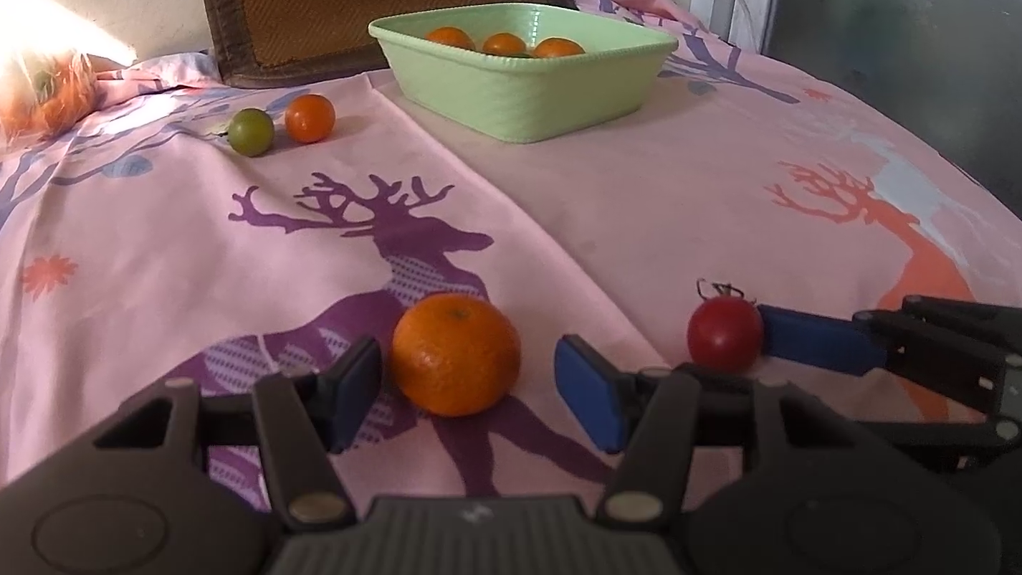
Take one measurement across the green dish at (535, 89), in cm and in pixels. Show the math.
True size ≈ 17.8 cm
Edges: (395, 79), (662, 65)
Size in the image = √((662 - 395)² + (79 - 65)²) = 267 px
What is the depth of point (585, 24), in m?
0.399
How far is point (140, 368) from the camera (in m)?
0.153
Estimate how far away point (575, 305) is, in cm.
18.9
